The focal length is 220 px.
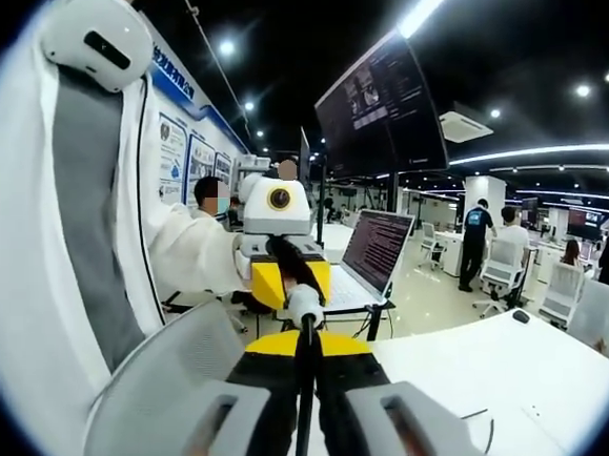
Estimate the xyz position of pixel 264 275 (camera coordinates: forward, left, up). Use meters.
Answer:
(0.158, 0.029, -0.035)

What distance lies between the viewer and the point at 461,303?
2.304 meters

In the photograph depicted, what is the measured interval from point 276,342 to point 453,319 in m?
2.680

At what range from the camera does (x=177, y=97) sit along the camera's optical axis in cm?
166.1

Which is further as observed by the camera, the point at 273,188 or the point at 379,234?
the point at 379,234

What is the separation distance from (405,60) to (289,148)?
4.648 m

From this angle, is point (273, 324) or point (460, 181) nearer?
point (273, 324)

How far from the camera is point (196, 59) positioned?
168.0cm

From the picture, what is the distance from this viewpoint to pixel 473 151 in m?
3.347

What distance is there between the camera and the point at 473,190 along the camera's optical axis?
4.468 metres

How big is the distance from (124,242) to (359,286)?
24.77 inches

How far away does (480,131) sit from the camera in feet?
7.266

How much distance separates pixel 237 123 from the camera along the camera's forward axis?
3.469m

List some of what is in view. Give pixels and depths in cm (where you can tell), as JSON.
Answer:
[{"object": "cable", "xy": [304, 411]}, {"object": "gland", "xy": [304, 305], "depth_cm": 12.7}]

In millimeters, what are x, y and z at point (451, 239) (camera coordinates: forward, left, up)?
(3450, -2711, -189)

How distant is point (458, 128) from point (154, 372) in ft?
11.866

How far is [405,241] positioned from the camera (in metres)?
0.538

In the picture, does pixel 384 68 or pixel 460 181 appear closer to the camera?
pixel 384 68
